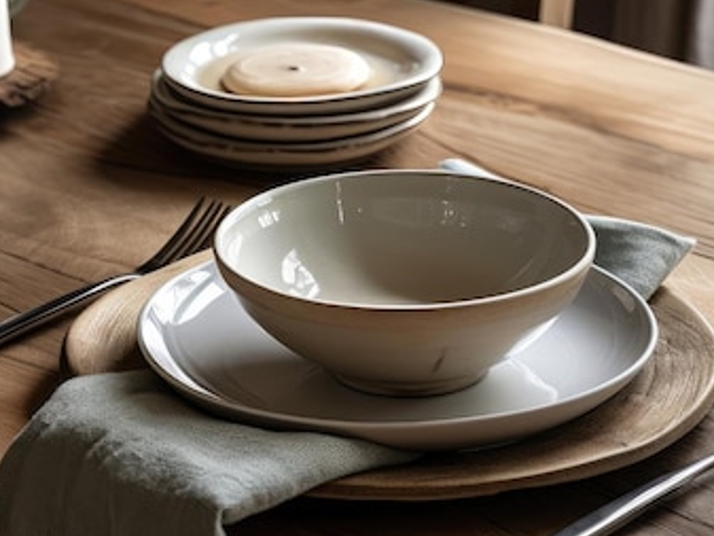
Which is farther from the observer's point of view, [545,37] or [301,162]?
[545,37]

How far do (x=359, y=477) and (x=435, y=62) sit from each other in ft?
1.91

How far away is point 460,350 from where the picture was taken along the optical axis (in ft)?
2.78

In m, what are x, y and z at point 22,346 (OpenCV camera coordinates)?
(-0.20, 0.05, 1.00)

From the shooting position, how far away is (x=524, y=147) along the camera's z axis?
52.0 inches

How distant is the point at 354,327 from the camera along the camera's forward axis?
32.9 inches

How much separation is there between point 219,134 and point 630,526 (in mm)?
550

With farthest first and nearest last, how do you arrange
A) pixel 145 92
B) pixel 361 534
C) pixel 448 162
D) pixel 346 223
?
pixel 145 92 > pixel 448 162 > pixel 346 223 > pixel 361 534

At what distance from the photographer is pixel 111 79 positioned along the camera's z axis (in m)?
1.46

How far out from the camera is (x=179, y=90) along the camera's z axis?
4.25ft

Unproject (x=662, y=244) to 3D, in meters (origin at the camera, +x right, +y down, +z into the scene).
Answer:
(0.19, -0.01, 1.05)

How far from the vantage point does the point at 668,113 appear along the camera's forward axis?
140cm

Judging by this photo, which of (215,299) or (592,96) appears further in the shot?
(592,96)

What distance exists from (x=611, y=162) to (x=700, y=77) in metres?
0.23

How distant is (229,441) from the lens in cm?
83

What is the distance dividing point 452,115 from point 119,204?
31cm

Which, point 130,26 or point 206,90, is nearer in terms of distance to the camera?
point 206,90

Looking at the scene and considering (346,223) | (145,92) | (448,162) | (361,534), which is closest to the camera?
(361,534)

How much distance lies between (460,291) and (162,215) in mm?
309

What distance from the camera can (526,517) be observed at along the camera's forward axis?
82 cm

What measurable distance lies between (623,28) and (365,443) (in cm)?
182

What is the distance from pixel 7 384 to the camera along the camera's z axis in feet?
3.13

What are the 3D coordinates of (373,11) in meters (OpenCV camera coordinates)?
(0.02, -0.25, 1.63)
